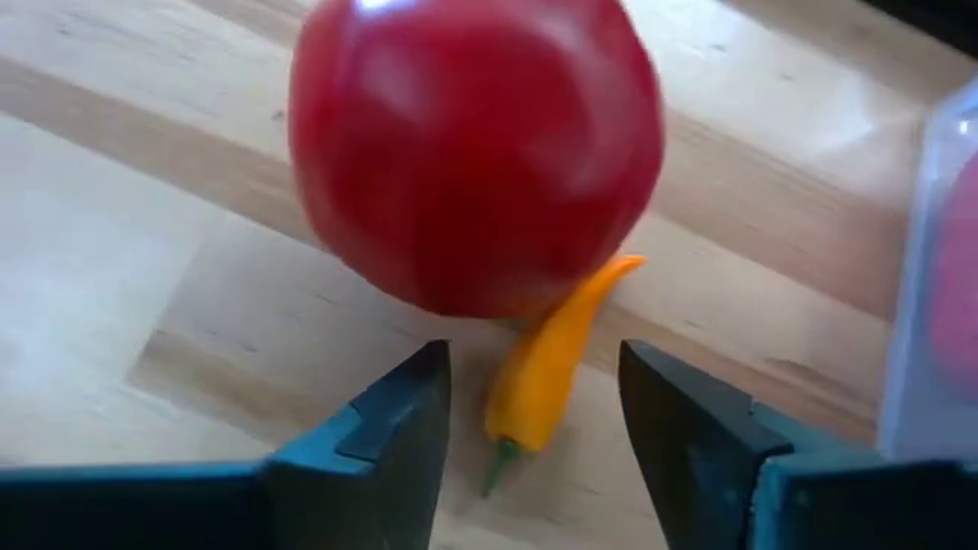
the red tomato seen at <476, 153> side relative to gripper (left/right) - left
